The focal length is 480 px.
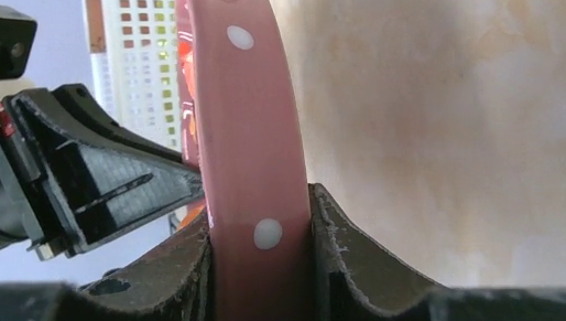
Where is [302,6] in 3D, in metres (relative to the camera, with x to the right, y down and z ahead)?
(0.012, -0.094, 0.283)

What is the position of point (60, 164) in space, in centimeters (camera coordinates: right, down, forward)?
(-12.9, 0.2, 27.7)

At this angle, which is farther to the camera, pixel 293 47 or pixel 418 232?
pixel 293 47

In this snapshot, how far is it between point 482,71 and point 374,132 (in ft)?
0.243

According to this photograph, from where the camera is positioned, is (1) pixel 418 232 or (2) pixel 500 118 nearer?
(2) pixel 500 118

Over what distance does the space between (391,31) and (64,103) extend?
20.4 cm

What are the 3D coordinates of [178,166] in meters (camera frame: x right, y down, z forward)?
(-0.059, 0.003, 0.273)

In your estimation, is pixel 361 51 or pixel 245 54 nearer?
pixel 245 54

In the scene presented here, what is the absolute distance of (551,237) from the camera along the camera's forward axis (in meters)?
0.150

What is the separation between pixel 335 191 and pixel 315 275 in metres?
0.166

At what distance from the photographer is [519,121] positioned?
0.154 metres

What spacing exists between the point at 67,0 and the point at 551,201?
2.608 feet

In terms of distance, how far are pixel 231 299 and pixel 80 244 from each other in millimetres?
205

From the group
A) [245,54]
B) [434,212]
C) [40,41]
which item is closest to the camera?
[245,54]

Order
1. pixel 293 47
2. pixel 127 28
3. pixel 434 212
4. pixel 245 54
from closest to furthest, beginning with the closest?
1. pixel 245 54
2. pixel 434 212
3. pixel 293 47
4. pixel 127 28

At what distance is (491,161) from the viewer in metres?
0.167

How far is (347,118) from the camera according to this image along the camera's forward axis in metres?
0.253

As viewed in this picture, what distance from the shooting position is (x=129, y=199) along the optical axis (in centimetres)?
27.7

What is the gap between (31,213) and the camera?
0.272 metres

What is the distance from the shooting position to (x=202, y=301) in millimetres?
84

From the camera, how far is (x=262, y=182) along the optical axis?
0.360 feet

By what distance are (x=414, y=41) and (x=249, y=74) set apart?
10.6 cm

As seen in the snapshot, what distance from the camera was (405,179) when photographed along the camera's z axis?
0.215 meters
